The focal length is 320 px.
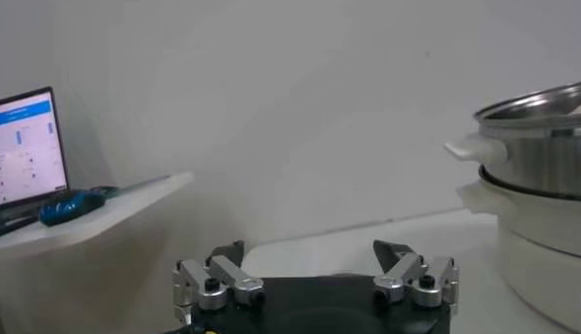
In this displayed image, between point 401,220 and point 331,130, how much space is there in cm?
24.3

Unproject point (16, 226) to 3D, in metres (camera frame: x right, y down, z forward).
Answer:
(-0.444, 0.096, 0.519)

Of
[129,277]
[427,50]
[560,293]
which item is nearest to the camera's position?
[560,293]

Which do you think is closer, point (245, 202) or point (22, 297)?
point (245, 202)

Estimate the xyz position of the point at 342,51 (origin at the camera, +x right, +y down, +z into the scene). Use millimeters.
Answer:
(105, -234, 659)

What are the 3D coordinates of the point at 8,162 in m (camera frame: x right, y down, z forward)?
(-0.655, -0.011, 0.747)

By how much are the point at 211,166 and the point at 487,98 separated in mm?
599

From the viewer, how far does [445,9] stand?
613 mm

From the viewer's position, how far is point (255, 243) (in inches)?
30.19

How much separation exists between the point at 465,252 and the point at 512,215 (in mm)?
198

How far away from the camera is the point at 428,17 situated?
2.036 ft

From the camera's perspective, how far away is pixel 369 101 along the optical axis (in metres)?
0.668

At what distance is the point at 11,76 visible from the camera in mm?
801

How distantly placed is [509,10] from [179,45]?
2.172 ft

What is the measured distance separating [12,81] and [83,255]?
473mm

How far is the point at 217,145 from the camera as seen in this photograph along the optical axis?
740 mm

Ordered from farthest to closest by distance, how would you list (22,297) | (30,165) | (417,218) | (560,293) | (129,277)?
(22,297) → (129,277) → (30,165) → (417,218) → (560,293)

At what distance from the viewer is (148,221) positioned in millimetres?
806

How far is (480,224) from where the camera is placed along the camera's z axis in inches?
22.93

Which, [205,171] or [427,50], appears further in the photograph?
[205,171]

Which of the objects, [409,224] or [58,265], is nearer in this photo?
[409,224]

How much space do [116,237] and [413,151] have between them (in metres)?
0.754

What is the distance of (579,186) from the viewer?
263mm
